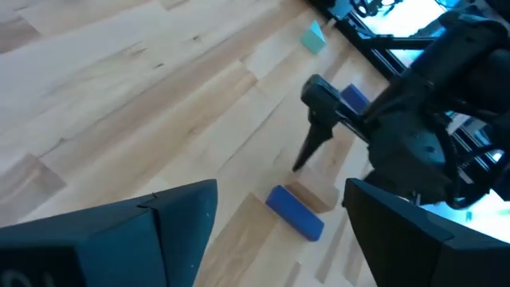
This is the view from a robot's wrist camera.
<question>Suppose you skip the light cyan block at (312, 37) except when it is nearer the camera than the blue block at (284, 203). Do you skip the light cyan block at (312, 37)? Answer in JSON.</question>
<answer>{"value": "yes"}</answer>
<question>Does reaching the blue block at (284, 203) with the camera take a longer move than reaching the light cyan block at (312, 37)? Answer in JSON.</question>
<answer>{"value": "no"}</answer>
